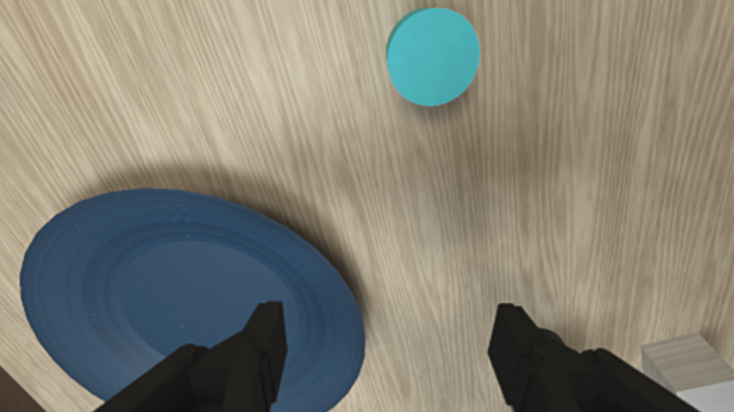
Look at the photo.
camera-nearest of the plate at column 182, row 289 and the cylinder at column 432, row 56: The cylinder
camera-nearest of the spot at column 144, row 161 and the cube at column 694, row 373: The spot at column 144, row 161
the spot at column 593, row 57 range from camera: 6.6 in
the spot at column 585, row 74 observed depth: 6.7 in
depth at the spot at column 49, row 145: 7.5 in
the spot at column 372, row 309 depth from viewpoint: 9.4 in
